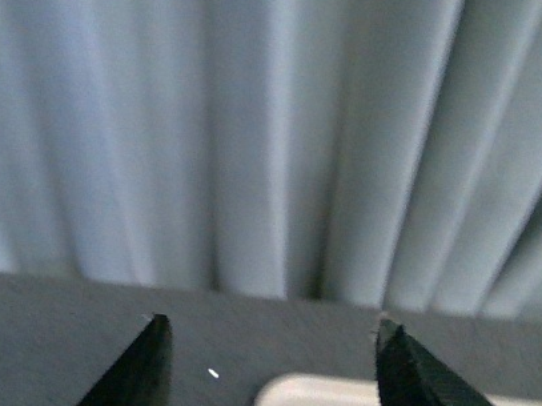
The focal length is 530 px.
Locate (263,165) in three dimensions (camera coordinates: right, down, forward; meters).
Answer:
(-0.007, -0.027, 0.395)

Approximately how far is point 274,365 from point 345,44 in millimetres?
238

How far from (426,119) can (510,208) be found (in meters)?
0.10

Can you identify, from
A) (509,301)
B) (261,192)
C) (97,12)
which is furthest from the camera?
(509,301)

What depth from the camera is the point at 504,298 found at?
45.4cm

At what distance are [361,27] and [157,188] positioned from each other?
20.2 cm

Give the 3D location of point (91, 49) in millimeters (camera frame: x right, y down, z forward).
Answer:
(-120, -102, 348)

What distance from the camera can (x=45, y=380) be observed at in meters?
0.37

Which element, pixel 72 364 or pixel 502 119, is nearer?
pixel 502 119

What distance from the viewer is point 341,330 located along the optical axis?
44.1cm

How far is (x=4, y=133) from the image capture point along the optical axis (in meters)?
0.42

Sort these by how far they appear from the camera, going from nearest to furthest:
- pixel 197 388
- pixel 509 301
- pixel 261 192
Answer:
pixel 197 388
pixel 261 192
pixel 509 301

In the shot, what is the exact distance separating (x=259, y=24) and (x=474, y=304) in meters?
0.29

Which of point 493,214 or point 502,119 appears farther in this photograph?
point 493,214

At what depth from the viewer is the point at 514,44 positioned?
0.32 meters

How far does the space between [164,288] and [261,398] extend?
15.6 cm

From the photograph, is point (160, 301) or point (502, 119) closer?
point (502, 119)

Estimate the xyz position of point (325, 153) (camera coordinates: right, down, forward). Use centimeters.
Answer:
(4.1, -3.8, 42.1)

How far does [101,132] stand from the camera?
0.38m

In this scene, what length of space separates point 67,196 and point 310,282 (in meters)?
0.23

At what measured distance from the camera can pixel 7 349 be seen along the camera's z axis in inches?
15.38

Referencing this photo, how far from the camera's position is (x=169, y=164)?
0.44 meters

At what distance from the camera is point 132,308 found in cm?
44.6
